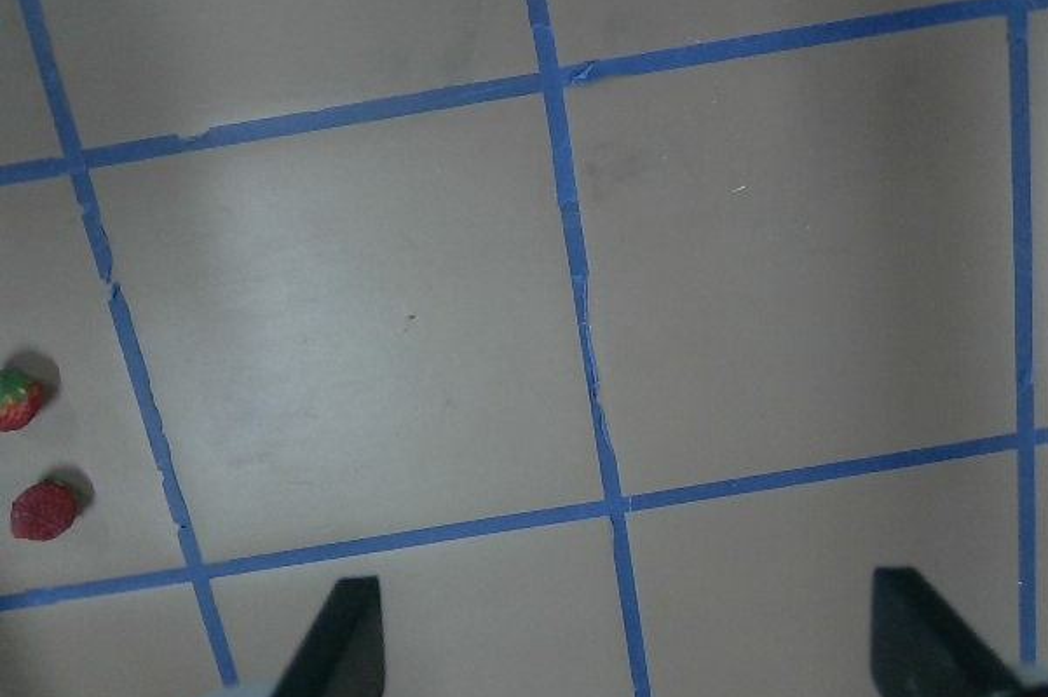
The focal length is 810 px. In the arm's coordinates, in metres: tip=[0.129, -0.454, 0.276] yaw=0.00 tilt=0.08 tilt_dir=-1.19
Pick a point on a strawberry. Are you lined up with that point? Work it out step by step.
Strawberry: at (21, 394)
Spot straight below the gripper: (571, 313)
Error right in the image: about -0.287 m
Error up in the image: about -0.033 m
Image right, in the arm's axes = (cos(yaw), sin(yaw)) = (cos(0.00), sin(0.00)) = (1.000, 0.000)
Image up, in the arm's axes = (-sin(yaw), cos(yaw)) = (0.000, 1.000)
Move = error right * image right + error up * image up = -0.287 * (1.000, 0.000) + (-0.033) * (0.000, 1.000) = (-0.287, -0.033) m
New position = tip + move = (0.129, -0.454) + (-0.287, -0.033) = (-0.158, -0.487) m
Length of the move = sqrt((-0.287)^2 + (-0.033)^2) = 0.289 m
Lined up (within 0.02 m)? 0.289 >= 0.02, so no
